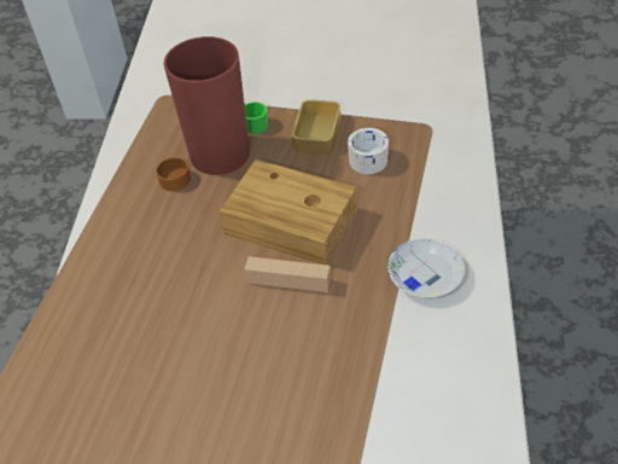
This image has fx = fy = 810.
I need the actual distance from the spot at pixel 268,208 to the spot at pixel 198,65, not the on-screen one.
8.2 inches

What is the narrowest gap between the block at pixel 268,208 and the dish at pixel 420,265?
2.6 inches

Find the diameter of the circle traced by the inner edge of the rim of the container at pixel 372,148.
1.6 inches

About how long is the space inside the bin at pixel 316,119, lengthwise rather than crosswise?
2.9 inches

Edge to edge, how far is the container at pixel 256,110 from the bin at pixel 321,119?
1.6 inches

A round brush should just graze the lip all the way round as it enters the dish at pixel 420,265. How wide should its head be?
3.1 inches

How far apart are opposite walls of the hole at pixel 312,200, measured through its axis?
0.8 inches

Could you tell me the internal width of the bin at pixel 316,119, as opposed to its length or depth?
1.9 inches

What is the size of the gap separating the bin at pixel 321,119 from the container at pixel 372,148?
1.0 inches

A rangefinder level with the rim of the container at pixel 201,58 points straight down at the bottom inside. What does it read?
5.6 inches

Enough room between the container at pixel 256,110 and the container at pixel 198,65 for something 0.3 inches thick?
yes

